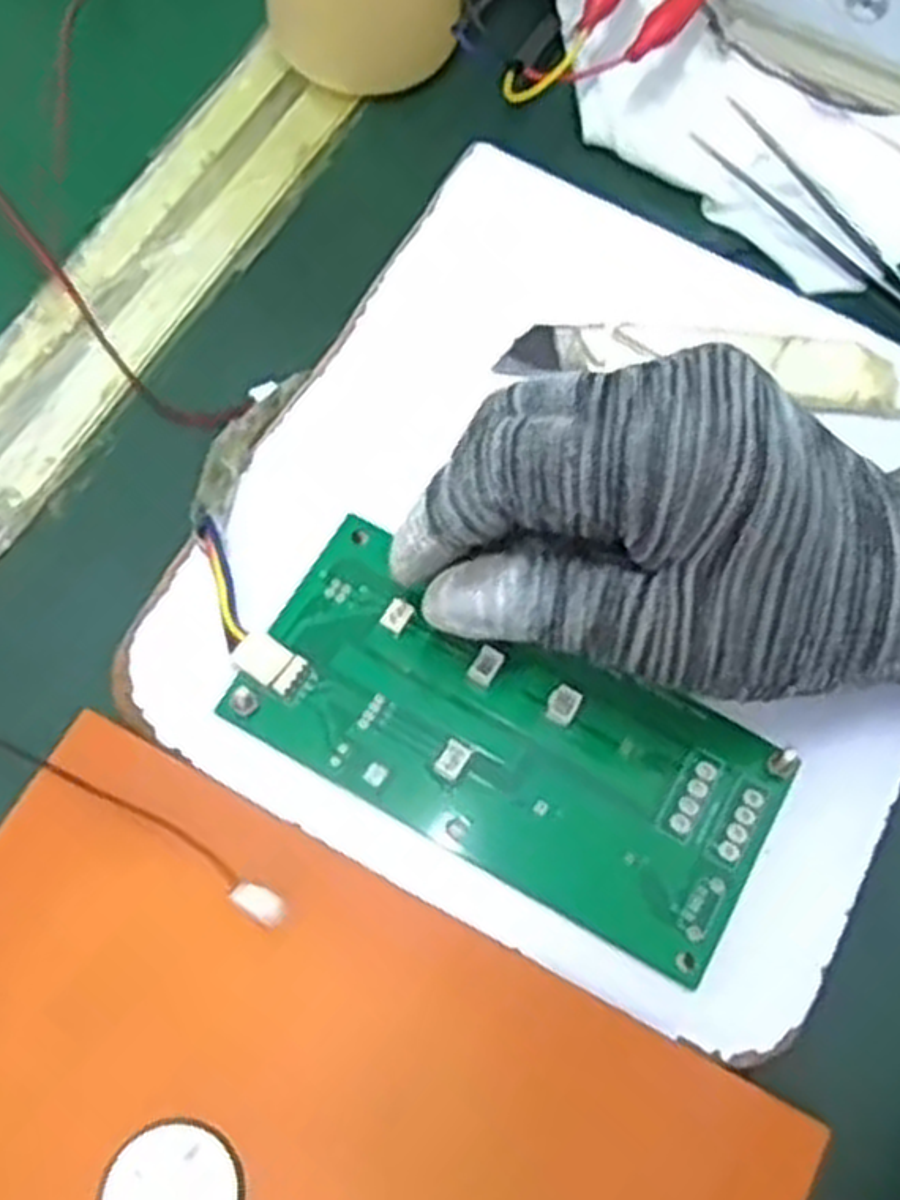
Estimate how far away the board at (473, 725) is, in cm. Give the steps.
Opposite edges: (234, 644), (730, 916)
True span ≈ 14.3 cm
Apparent span = √((730 − 234)² + (916 − 644)²) = 566 px
Focal length ≈ 1210 px
Depth = focal length × true span / apparent span = 1210 × 14.3 / 566 = 30.6 cm
